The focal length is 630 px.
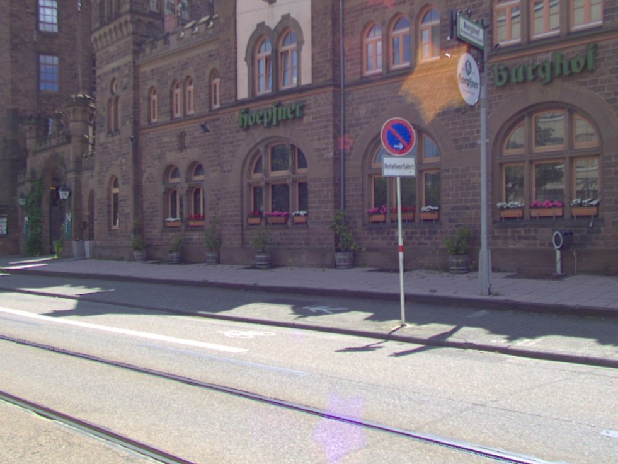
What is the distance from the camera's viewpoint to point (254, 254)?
20311 millimetres

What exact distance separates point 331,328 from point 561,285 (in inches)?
206

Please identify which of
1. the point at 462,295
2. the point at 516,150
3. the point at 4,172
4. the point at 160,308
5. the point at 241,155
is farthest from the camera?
the point at 4,172

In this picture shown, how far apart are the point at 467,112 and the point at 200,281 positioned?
8049 mm

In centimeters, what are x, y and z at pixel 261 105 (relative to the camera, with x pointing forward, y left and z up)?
(2007, 153, 392)

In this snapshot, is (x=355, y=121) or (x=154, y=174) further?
(x=154, y=174)

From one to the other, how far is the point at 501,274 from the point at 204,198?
38.3 ft

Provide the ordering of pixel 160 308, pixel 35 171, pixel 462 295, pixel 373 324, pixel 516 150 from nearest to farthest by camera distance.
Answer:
pixel 373 324 < pixel 462 295 < pixel 160 308 < pixel 516 150 < pixel 35 171

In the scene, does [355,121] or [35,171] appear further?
[35,171]

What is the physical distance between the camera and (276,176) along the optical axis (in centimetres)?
2009

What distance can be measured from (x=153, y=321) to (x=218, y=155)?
1155 centimetres

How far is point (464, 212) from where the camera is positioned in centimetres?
1580

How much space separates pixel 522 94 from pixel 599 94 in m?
1.75

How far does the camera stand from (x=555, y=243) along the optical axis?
1420 centimetres

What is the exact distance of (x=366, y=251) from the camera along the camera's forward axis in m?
17.8

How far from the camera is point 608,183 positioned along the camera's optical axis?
13.5 m

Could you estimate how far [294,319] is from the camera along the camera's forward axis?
35.7ft

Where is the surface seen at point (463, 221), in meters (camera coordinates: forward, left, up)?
(15.82, -3.92, 0.25)

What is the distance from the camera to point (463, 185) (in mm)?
15817

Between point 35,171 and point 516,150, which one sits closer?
point 516,150

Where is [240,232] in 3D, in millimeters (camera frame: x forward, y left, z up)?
(20871, 2250, -6)

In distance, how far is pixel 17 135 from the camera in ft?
125

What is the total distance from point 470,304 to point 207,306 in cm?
544
